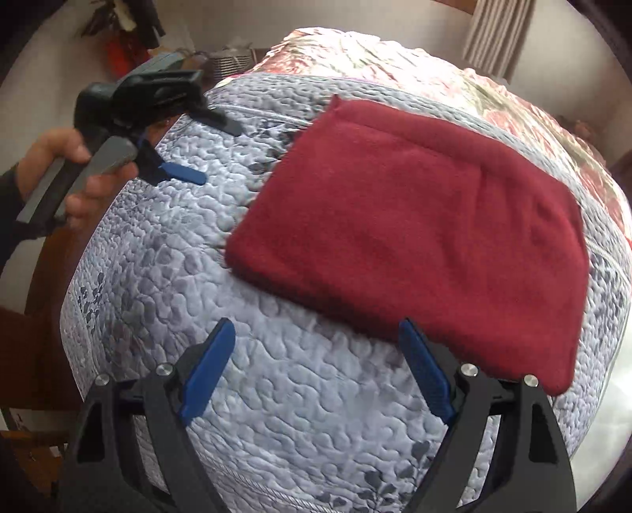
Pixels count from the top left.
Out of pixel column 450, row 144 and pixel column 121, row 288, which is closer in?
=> Pixel column 121, row 288.
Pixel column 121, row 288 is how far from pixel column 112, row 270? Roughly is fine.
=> Approximately 5 centimetres.
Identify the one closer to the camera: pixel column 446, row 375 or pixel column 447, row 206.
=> Pixel column 446, row 375.
